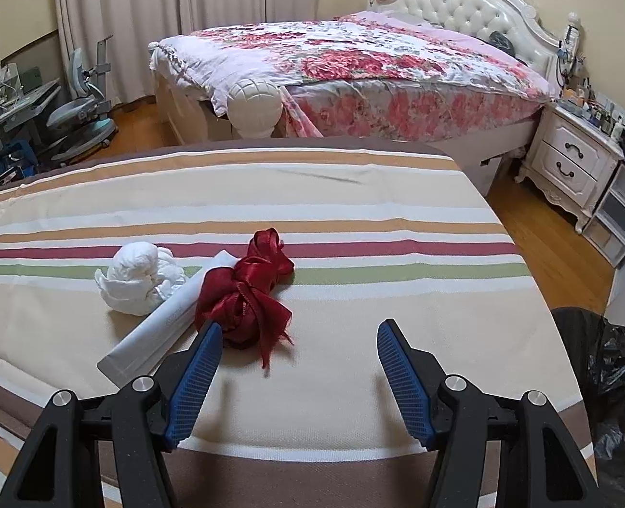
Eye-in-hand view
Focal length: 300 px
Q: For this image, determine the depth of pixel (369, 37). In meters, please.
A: roughly 1.014 meters
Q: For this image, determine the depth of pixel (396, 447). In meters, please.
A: roughly 0.104 meters
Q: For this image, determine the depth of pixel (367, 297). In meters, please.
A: roughly 0.158 meters
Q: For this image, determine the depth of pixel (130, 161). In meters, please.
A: roughly 0.258 meters
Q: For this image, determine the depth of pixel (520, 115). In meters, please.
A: roughly 1.003 meters
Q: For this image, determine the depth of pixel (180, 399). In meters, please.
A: roughly 0.065 meters
